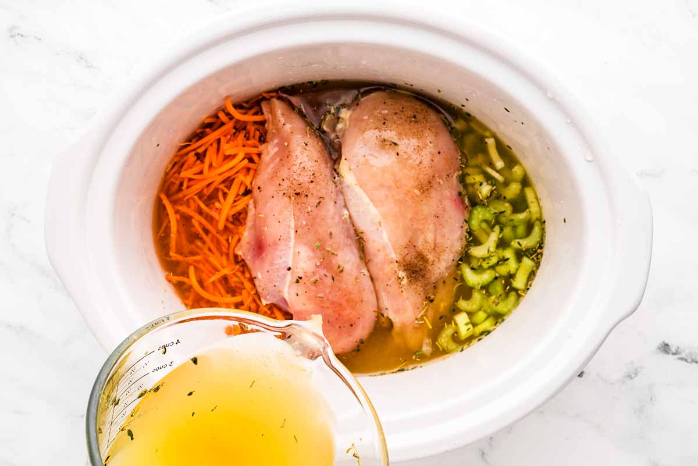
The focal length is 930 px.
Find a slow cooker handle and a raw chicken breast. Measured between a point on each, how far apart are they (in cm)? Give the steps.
Slow cooker handle: pixel (70, 209), depth ≈ 60.2 cm
Raw chicken breast: pixel (402, 202), depth ≈ 67.4 cm
Offset across the image ≈ 21.9 cm
Depth offset = 67.4 - 60.2 = 7.2 cm
Total distance = √(offset across the image² + depth offset²) = √(21.9² + 7.2²) = 23.1 cm
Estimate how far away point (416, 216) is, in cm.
67.5
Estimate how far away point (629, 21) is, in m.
0.692
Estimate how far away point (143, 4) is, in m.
0.685
